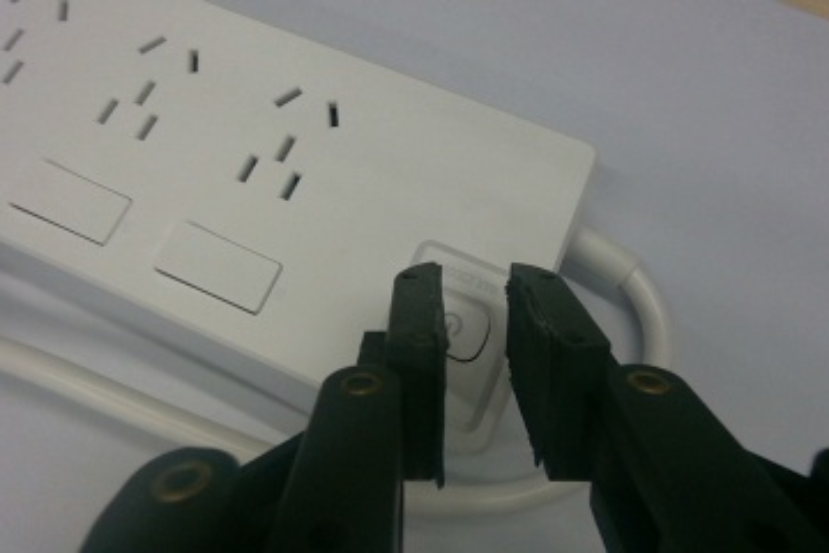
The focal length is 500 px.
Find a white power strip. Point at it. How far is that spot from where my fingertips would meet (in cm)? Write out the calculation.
Where the fingertips would meet: at (469, 305), depth ≈ 11.2 cm
White power strip: at (201, 171), depth ≈ 12.9 cm
Ahead = object depth - fingertip depth = 12.9 - 11.2 = 1.7 cm
Right of the fingertips ≈ -6.8 cm
Down from the fingertips ≈ -3.3 cm
Distance = √(ahead² + right² + down²) = √(1.7² + (-6.8)² + (-3.3)²) = 7.7 cm
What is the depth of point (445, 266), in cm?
12.1
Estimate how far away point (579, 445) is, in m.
0.075
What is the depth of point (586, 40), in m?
0.168
